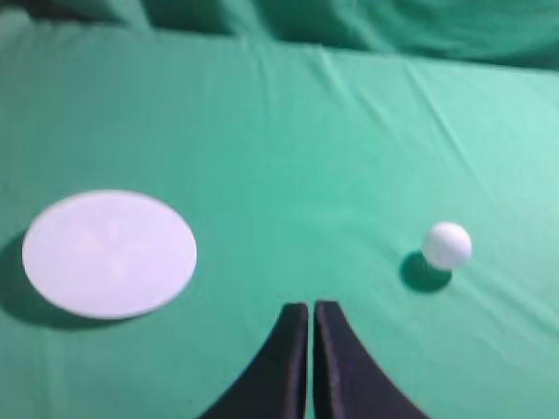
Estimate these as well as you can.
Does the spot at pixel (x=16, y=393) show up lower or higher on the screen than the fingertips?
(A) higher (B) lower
(B) lower
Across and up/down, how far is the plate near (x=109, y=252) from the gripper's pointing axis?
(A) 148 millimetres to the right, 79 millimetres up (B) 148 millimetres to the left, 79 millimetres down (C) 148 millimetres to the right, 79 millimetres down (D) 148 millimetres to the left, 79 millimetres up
(B) 148 millimetres to the left, 79 millimetres down
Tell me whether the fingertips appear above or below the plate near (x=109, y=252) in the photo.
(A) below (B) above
(A) below
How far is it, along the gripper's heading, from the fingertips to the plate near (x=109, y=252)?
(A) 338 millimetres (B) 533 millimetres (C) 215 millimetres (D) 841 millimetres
(C) 215 millimetres
